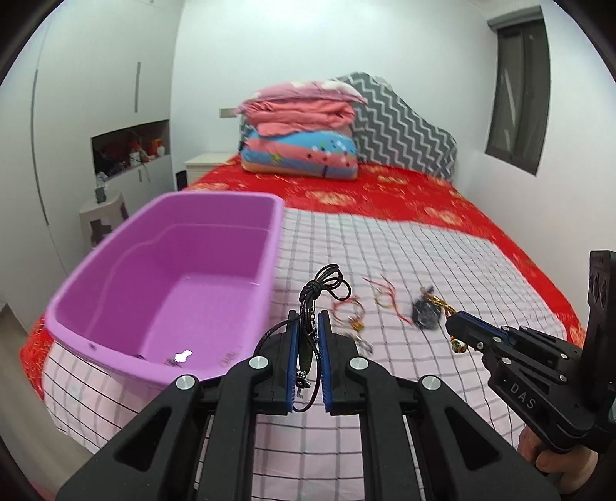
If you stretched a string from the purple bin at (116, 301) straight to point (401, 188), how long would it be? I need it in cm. 144.1cm
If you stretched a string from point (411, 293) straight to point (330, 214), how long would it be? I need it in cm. 43.7cm
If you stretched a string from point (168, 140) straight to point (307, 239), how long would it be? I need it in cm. 220.7cm
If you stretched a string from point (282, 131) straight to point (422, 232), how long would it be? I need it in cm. 83.8cm
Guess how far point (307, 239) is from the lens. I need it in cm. 67.0cm
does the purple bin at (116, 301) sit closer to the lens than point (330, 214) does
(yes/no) Yes
